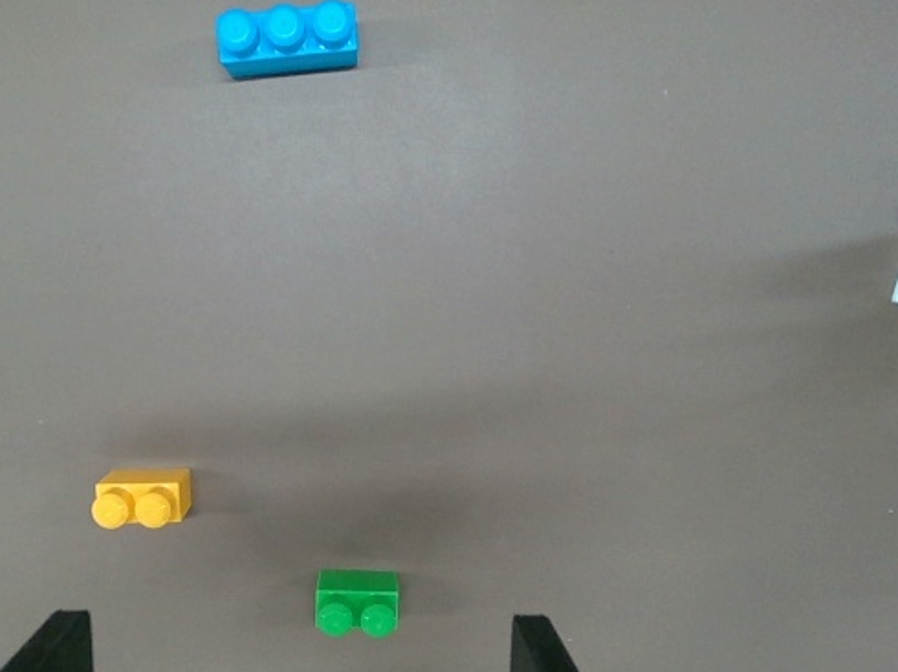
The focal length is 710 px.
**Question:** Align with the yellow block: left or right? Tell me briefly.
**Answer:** Easy: left.

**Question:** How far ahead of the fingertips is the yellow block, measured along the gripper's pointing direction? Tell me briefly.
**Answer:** 34.5 cm from the fingertips.

